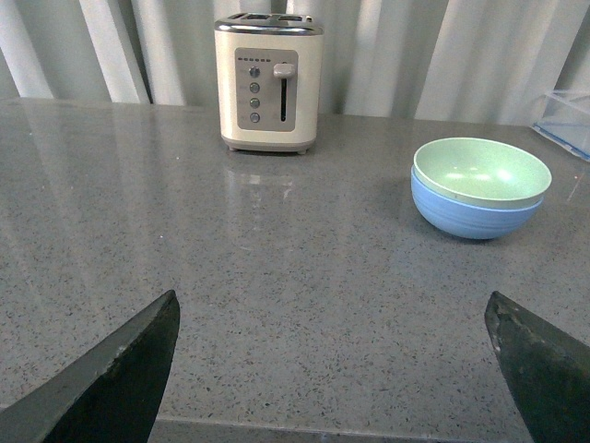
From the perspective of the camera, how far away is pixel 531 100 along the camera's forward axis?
2.450 ft

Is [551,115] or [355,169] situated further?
[551,115]

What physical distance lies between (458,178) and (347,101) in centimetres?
38.3

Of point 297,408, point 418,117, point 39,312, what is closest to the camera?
point 297,408

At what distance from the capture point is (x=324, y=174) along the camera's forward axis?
0.525 meters

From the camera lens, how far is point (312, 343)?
0.885 feet

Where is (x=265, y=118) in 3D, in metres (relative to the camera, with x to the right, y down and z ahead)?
(-0.041, -0.156, 0.528)

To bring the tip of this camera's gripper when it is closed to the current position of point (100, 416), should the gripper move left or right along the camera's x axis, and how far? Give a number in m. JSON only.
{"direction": "left", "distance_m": 0.044}

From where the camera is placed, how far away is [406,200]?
463 millimetres

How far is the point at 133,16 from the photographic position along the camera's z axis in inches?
28.53

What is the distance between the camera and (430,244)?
385mm

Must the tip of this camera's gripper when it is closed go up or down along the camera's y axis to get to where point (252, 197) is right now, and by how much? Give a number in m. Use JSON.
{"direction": "up", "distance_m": 0.059}

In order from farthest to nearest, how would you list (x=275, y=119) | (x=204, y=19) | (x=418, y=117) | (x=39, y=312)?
1. (x=418, y=117)
2. (x=204, y=19)
3. (x=275, y=119)
4. (x=39, y=312)

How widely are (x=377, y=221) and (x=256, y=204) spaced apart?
14.4cm

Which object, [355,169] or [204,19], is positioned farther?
[204,19]

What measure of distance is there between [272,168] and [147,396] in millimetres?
472

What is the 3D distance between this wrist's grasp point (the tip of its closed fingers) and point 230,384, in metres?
0.168

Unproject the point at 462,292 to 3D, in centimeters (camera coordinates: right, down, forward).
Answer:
(14.8, 5.7, 32.4)

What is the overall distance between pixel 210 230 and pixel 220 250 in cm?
4.0

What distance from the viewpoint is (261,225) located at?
0.406 metres

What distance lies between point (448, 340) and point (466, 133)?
22.64 inches

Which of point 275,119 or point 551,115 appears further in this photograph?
point 551,115

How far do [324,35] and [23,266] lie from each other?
0.436 metres

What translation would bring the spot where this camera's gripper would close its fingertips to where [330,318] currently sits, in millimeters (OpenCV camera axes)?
(19, 51, 189)

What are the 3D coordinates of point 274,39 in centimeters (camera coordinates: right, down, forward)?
(-2.6, -24.1, 47.1)

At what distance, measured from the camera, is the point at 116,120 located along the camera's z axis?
71.4 centimetres

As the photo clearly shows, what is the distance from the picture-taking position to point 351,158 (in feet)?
1.919
